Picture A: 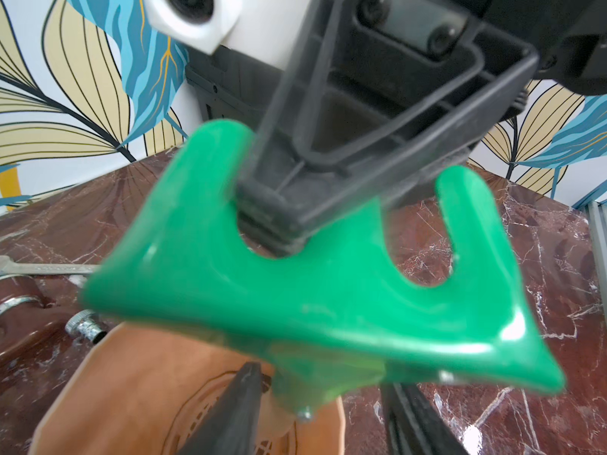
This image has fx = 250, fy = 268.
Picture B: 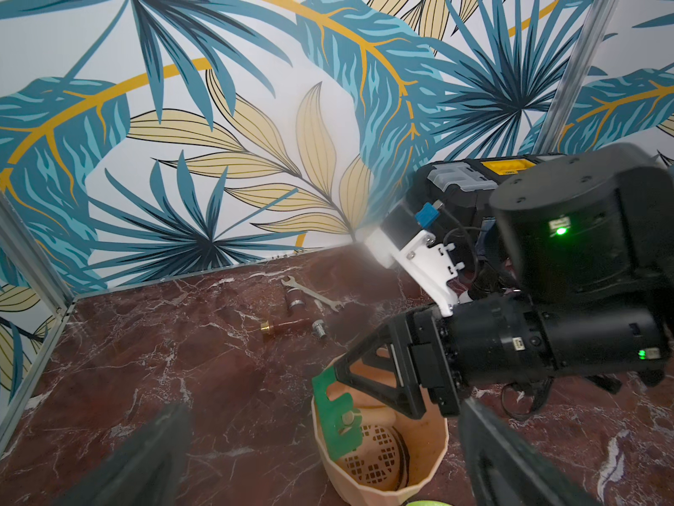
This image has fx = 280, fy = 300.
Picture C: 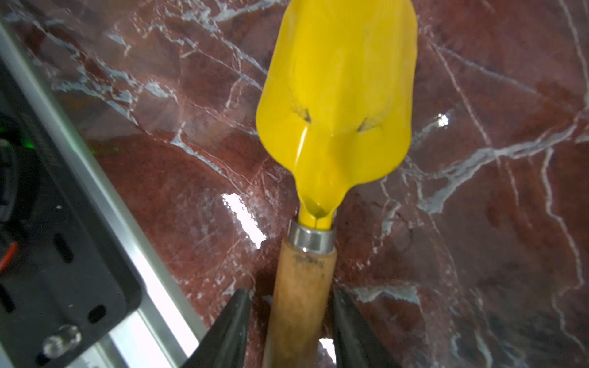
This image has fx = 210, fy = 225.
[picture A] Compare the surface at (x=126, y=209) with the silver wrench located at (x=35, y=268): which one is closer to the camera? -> The silver wrench located at (x=35, y=268).
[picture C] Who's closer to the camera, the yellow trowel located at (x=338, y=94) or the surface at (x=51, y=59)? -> The yellow trowel located at (x=338, y=94).
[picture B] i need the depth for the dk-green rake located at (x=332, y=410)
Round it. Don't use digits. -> Twenty-nine centimetres.
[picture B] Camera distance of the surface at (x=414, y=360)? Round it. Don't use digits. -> Twenty centimetres.
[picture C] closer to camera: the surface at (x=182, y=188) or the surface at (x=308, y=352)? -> The surface at (x=308, y=352).
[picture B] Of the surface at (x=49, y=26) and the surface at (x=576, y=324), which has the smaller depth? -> The surface at (x=576, y=324).
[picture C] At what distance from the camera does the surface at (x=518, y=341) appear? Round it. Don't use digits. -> Nine centimetres.
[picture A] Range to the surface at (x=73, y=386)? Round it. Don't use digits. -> Thirteen centimetres.
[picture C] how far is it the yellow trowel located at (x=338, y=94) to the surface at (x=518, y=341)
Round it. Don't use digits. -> Thirteen centimetres.
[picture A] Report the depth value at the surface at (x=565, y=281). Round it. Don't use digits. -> Thirty-six centimetres.
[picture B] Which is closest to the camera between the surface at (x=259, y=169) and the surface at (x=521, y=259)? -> The surface at (x=521, y=259).
